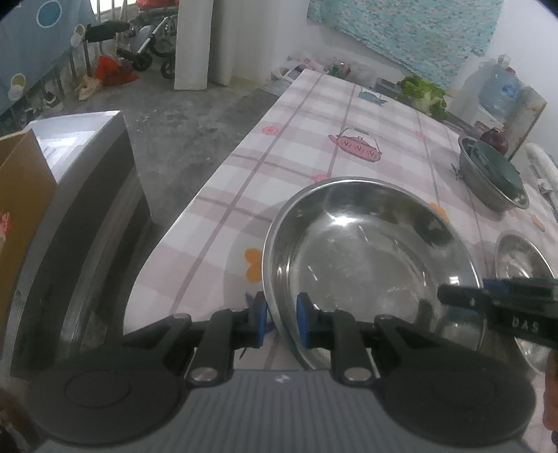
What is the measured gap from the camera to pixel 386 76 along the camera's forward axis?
164.9 centimetres

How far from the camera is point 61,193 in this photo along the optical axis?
1.024ft

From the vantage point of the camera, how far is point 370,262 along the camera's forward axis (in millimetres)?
198

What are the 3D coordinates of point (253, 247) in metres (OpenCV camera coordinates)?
(-0.022, 0.008, 0.205)

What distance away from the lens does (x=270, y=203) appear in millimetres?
238

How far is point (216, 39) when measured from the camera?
3.746 feet

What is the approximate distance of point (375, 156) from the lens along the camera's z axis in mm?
318

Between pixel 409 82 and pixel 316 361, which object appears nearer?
pixel 316 361

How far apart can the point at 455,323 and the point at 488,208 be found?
10.41 inches

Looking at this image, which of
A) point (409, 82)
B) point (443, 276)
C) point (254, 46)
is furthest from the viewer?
point (254, 46)

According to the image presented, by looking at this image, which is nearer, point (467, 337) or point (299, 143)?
point (467, 337)

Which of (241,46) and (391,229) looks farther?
(241,46)

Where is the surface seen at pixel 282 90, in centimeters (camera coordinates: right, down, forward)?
(0.9, -93.3, 146.0)

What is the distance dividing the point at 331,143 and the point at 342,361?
29.9 cm

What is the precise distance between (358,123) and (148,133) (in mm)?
1044

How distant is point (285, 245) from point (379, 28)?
82.42 inches

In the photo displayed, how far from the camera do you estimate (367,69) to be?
5.393 ft

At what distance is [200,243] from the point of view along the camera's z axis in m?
0.198

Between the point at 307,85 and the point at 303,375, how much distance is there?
48.7cm

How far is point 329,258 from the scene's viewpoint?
192 mm

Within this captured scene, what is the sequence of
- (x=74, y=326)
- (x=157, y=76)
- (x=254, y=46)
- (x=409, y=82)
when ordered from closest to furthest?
(x=74, y=326) → (x=409, y=82) → (x=254, y=46) → (x=157, y=76)

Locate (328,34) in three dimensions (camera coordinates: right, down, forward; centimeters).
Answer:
(36.7, -158.3, 155.0)

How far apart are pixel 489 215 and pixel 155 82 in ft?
6.195
